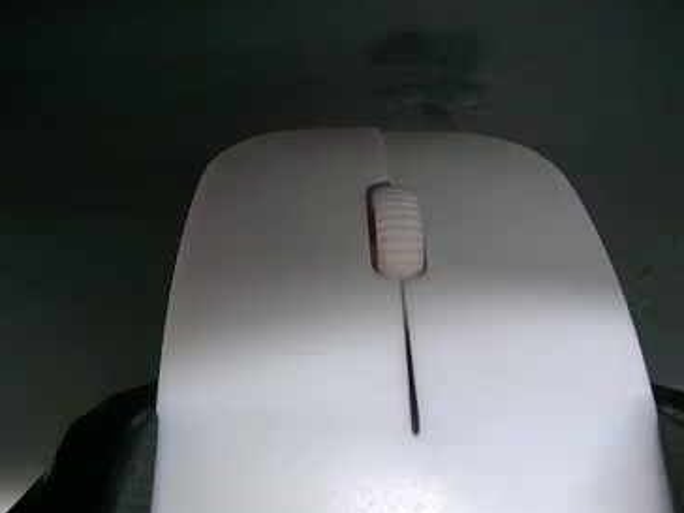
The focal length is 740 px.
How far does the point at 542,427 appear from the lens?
81 millimetres

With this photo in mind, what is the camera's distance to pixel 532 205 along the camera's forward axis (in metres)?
0.102

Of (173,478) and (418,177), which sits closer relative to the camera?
(173,478)

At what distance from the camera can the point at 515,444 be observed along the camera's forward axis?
7.9 centimetres

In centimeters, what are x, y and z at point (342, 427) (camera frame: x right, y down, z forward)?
(0.0, 1.8, 7.9)

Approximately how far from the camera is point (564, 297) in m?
0.090

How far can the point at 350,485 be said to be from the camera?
76 millimetres

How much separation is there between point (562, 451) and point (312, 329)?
0.101ft

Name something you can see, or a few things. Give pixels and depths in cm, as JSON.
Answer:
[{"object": "smooth white mouse", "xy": [403, 476], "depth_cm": 7.7}]

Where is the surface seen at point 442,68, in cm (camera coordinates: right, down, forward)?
(2.3, -4.3, 17.6)

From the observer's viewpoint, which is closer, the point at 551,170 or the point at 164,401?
the point at 164,401

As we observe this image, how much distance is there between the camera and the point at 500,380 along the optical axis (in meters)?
0.083

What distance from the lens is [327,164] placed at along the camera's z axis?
0.108 metres

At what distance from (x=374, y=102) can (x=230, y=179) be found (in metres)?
0.071

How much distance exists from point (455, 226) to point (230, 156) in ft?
0.120

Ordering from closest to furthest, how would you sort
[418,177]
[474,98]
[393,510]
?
[393,510] → [418,177] → [474,98]

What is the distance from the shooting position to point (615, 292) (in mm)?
91
